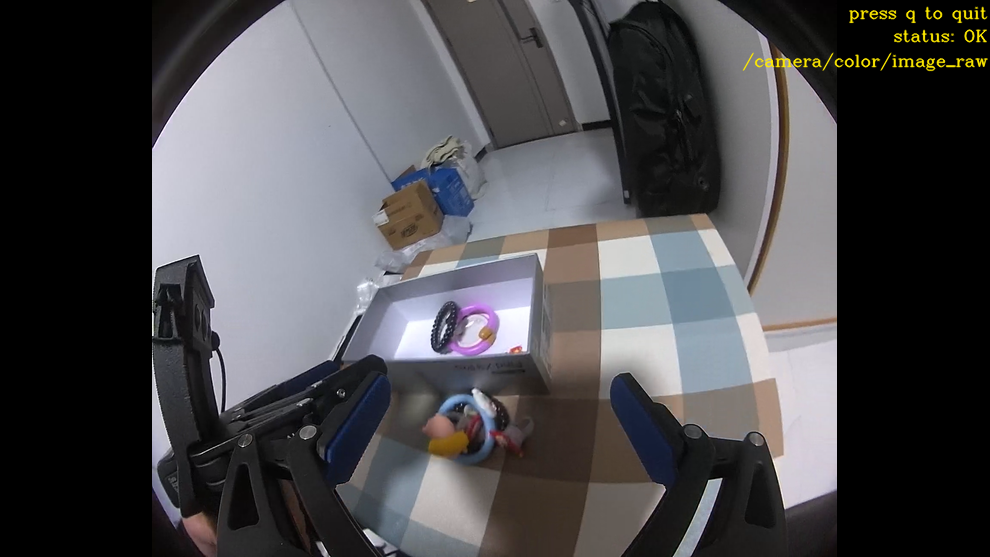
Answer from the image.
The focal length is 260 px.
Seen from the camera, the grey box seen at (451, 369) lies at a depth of 17.9 centimeters.
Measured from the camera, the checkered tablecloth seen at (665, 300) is 20.4 centimeters away.
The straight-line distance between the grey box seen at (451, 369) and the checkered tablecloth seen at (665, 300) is 18.9 centimeters.
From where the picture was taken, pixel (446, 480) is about 16.6 centimeters away.
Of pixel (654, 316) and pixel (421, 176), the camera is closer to pixel (654, 316).
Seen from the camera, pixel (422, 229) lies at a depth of 112.6 centimeters.
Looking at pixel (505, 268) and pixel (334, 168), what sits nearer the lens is pixel (505, 268).
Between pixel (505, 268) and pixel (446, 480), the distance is 18.5 centimeters.
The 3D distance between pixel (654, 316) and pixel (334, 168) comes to 128.4 centimeters.
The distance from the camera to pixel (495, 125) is 212.2 centimeters.
